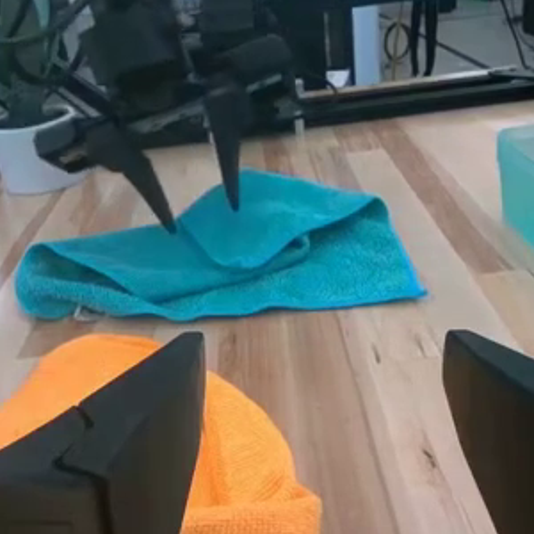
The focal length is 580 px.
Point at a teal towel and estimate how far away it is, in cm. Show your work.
Pixel: (299, 251)
Opposite edges: (23, 261), (392, 230)
Span in pixels = sqrt((392 - 23)^2 + (261 - 230)^2) = 370 px
Physical span ≈ 27.7 cm
Depth = focal length * physical span / span in pixels = 580 * 27.7 / 370 = 43.4 cm
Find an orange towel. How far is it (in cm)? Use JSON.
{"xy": [237, 531], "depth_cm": 20.8}
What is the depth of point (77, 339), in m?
0.36
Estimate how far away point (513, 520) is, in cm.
8.2
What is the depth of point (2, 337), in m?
0.40
